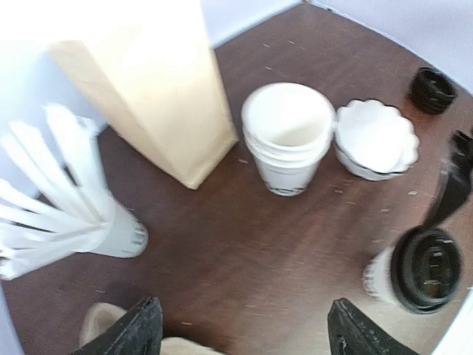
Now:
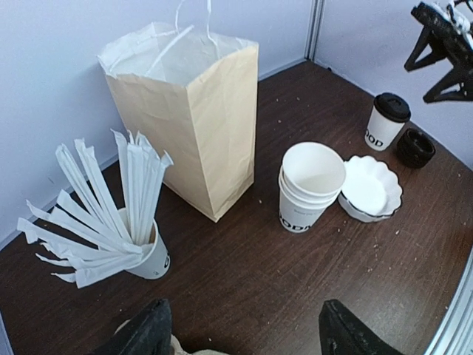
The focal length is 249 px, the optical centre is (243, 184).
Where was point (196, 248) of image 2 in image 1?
[173, 221]
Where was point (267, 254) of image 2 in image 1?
[250, 224]
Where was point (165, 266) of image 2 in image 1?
[139, 243]
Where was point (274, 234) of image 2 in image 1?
[259, 199]
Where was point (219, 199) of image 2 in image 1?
[187, 163]
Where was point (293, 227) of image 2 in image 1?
[278, 190]
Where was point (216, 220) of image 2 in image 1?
[194, 187]
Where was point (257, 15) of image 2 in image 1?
out of view
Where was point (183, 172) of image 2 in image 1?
[139, 138]
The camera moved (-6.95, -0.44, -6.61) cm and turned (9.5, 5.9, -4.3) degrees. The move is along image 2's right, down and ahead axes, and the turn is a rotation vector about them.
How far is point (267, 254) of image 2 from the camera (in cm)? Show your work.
Match in image 1: (250, 224)
Lens distortion: small
Without the rotation = (250, 224) rotated by (-9.5, -5.9, 4.3) degrees = (219, 268)
Disparity in x = 219 - 267 = -48 px
Pixels from centre = 219 - 243 = -24 px
Depth = (focal length * move right - pixels from centre * move ahead) / disparity = (249 * (-6.95) - (-24) * (-6.61)) / (-48) = (-1730.55 - 158.64) / (-48) = -1889.19 / (-48) = 39.4 cm
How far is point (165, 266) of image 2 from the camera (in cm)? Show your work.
Match in image 1: (139, 243)
Lens distortion: too large to triangulate
Estimated depth ≈ 35.9 cm
